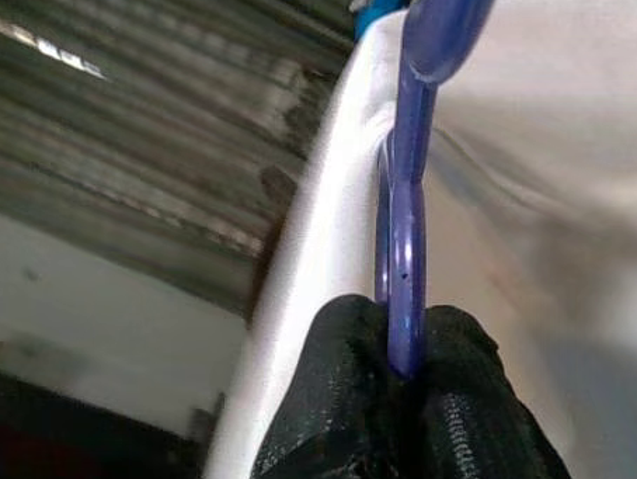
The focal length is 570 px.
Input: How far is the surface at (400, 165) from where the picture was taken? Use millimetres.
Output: Estimated at 86 mm.
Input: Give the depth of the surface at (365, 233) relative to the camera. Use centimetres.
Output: The depth is 11.4 cm.
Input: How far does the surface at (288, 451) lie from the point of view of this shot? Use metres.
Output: The surface at (288, 451) sits about 0.062 m away.
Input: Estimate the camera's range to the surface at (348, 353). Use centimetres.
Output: Roughly 7.2 cm.
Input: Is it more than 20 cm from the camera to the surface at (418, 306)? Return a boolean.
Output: false
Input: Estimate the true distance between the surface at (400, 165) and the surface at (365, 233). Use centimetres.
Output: 3.0 cm
